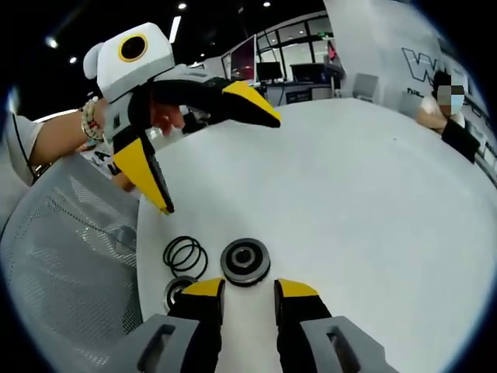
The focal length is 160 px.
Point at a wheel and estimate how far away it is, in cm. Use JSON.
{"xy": [245, 262], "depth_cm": 12.8}
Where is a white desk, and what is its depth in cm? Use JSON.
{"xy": [349, 194], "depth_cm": 18.5}
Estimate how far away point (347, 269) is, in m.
0.119
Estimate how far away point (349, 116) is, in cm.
43.4
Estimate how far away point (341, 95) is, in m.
1.760
